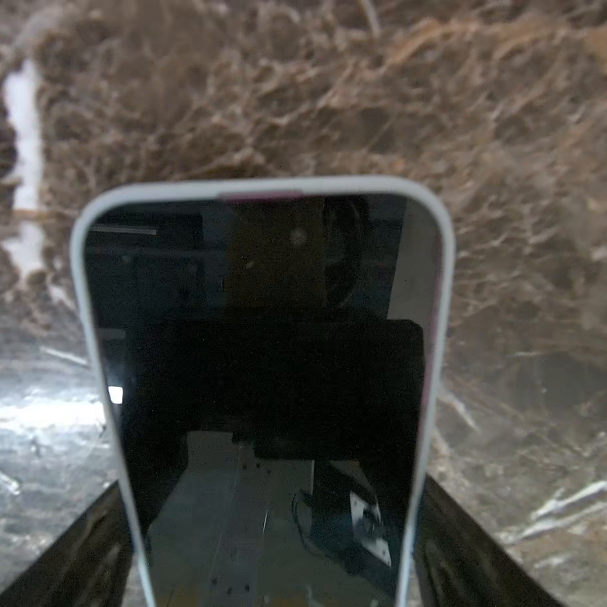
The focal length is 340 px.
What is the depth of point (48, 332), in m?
0.079
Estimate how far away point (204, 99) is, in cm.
6.7
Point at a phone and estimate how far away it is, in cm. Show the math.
Pixel: (264, 294)
Edge pixels: (100, 391), (437, 391)
Apparent span = 437 - 100 = 337 px
True span: about 8.6 cm
Distance from the camera = focal length * true span / apparent span = 340 * 8.6 / 337 = 8.7 cm
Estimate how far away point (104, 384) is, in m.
0.083
